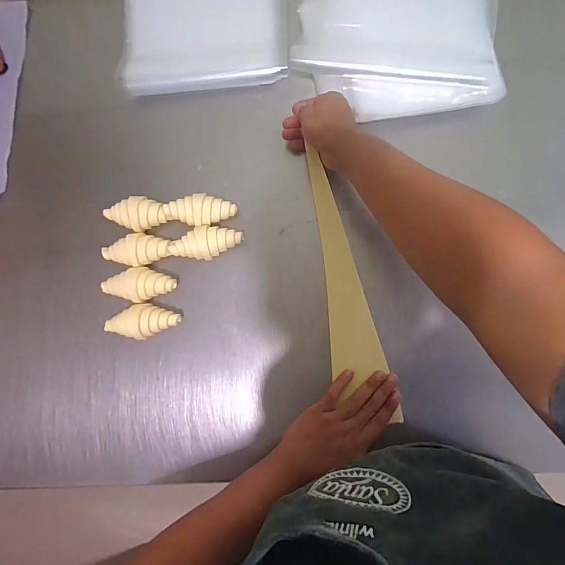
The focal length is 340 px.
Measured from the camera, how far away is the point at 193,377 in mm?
491

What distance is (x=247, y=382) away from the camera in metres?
0.484

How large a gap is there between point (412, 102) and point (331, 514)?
480 millimetres

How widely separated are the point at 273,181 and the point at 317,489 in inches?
15.67

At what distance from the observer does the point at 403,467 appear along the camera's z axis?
32.0 cm

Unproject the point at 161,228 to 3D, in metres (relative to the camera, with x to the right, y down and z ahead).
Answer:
(-0.184, -0.084, 0.519)

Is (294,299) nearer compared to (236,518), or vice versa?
(236,518)

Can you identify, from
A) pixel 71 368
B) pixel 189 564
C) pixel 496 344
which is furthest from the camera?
pixel 71 368

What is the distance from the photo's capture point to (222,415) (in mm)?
484

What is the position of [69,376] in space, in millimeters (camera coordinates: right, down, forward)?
(-310, 136, 513)

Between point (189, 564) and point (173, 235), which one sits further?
point (173, 235)

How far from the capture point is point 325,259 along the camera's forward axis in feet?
1.576

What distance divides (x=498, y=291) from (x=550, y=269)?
3.9cm

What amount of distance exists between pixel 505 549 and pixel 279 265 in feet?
1.200

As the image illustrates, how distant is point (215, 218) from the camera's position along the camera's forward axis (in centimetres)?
48.0

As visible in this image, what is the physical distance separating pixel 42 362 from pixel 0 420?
0.097 meters

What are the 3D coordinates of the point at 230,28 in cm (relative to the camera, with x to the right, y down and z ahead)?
(-8.2, -40.9, 52.7)

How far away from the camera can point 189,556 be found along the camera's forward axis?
34.9 cm

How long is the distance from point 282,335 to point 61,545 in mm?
2044

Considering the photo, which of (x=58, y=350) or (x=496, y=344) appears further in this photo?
(x=58, y=350)

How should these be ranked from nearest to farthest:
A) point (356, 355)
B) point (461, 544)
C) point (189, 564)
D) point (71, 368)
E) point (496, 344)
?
1. point (461, 544)
2. point (496, 344)
3. point (189, 564)
4. point (356, 355)
5. point (71, 368)

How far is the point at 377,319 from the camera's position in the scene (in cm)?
46.6

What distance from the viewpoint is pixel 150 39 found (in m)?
0.526
